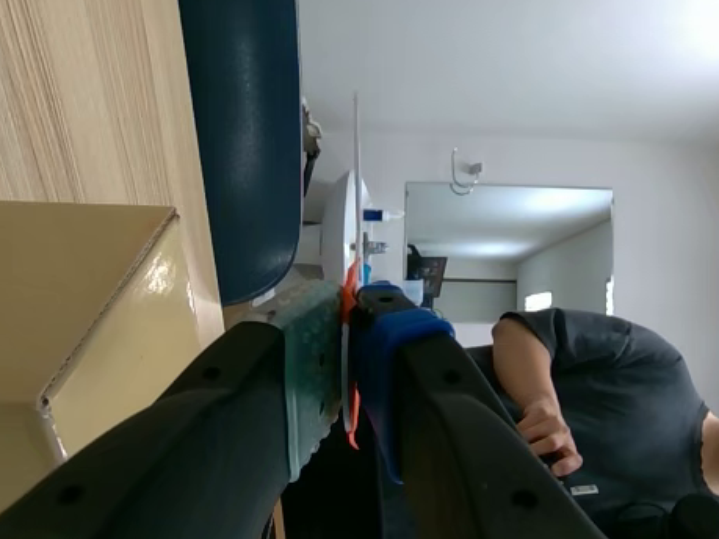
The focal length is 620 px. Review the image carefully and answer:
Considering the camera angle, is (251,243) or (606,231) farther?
(606,231)

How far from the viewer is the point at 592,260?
271.0cm

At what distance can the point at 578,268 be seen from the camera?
9.336 feet

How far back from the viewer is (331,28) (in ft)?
6.240

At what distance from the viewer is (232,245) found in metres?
0.612

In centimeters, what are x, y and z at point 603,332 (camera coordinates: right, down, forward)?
(41.8, 10.8, 101.5)

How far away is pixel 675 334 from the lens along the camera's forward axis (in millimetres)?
2500

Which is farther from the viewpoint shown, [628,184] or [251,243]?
[628,184]

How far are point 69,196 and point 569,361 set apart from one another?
0.861 metres

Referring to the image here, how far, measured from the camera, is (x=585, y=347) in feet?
3.294

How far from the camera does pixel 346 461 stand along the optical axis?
3.460 feet

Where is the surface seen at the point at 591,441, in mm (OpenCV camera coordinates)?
(392, 291, 1001)

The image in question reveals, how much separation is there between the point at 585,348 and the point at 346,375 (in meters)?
0.965

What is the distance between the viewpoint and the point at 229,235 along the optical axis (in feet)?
1.986

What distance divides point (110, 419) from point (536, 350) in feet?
2.899

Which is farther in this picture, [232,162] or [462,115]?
[462,115]

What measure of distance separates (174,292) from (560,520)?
0.167 metres

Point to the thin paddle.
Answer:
[357, 207]
